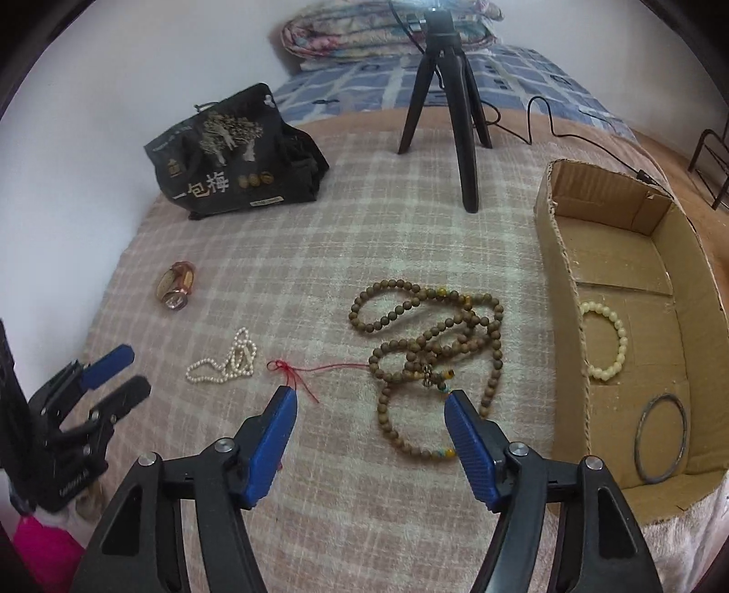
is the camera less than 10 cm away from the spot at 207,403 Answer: no
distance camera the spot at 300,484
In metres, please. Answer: 0.169 m
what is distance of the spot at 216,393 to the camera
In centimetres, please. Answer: 21.5 cm
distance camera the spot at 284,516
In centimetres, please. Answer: 15.9 cm
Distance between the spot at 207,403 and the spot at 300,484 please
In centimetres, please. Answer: 11.2 cm
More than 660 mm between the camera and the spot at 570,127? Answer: no
